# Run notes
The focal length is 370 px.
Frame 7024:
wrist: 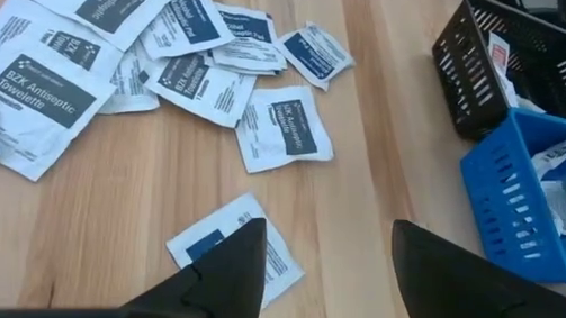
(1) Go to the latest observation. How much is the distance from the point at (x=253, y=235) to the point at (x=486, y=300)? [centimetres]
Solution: 5.3 cm.
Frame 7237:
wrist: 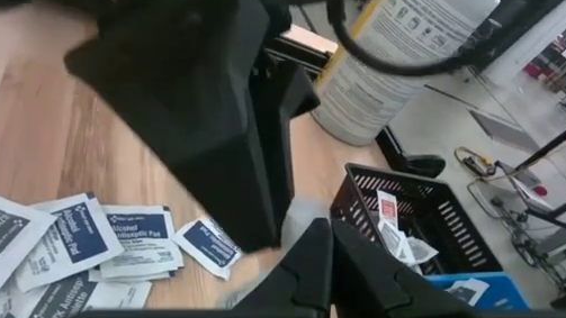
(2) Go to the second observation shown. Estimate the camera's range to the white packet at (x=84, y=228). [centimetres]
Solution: 21.7 cm.
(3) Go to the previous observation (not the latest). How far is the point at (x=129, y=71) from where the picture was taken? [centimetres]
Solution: 19.4 cm.
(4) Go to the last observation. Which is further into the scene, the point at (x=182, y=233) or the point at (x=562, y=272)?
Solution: The point at (x=562, y=272).
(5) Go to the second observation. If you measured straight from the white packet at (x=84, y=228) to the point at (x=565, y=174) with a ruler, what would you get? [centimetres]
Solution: 435.8 cm.
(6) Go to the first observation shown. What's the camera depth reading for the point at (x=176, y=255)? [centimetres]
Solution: 16.6 cm.
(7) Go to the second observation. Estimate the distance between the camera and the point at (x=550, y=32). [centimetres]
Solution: 453.7 cm.
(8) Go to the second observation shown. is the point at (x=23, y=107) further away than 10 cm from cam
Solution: Yes.
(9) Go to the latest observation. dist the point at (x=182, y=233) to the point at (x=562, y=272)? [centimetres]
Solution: 318.4 cm.
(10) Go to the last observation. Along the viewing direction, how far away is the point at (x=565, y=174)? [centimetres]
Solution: 347.1 cm.
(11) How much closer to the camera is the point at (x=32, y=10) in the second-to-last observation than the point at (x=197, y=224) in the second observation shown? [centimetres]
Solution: 7.7 cm.
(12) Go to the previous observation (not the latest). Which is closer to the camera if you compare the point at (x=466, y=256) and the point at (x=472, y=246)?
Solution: The point at (x=466, y=256).
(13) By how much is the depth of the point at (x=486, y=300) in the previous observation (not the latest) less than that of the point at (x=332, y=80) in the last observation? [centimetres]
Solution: 36.8 cm.
